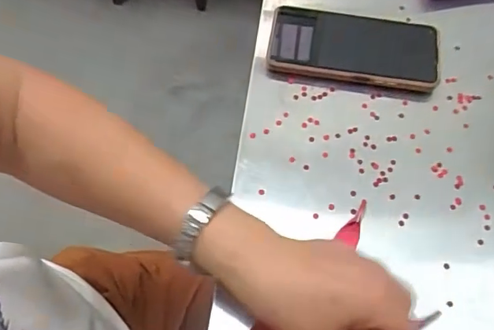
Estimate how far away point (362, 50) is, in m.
0.433
